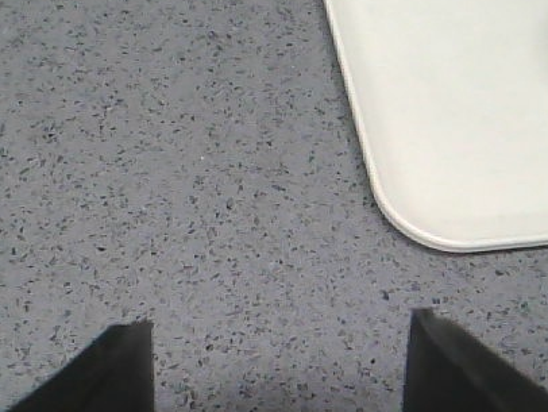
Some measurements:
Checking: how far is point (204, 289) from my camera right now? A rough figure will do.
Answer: 10 inches
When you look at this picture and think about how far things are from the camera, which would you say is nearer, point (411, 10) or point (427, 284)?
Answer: point (427, 284)
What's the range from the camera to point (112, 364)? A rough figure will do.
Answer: 4 inches
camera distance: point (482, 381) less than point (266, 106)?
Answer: yep
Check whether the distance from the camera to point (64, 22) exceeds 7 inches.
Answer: yep
